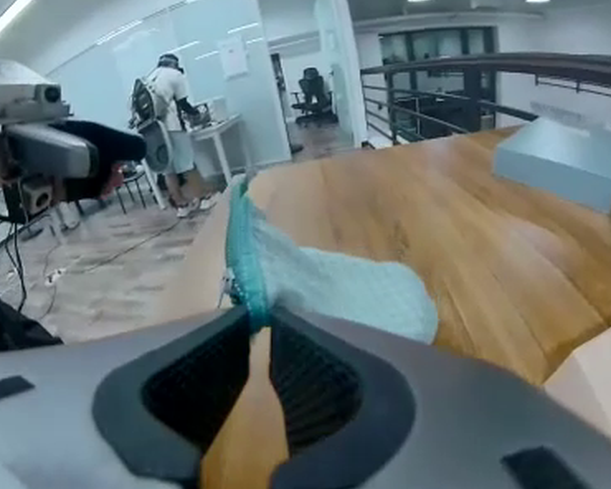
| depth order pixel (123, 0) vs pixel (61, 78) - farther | pixel (61, 78) |
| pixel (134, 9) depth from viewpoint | 1.76m |
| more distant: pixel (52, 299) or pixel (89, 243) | pixel (89, 243) |
